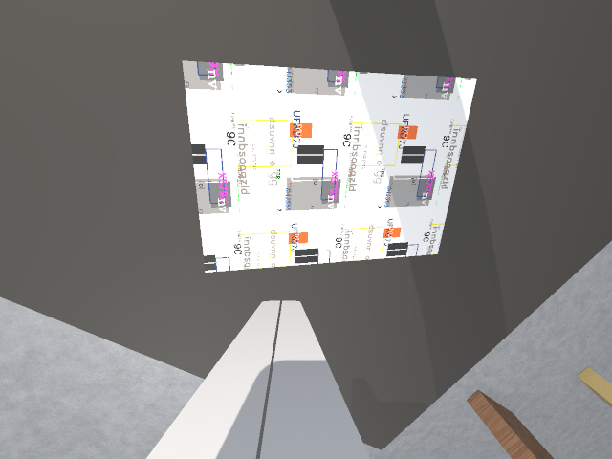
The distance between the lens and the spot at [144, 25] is 24.3 centimetres.
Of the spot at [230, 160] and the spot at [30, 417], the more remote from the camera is the spot at [30, 417].
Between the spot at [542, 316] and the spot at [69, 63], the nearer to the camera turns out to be the spot at [69, 63].
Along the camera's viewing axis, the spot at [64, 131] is 25.9 centimetres out.
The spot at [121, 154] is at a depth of 27.5 centimetres.
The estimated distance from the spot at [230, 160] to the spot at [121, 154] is 9.7 centimetres.
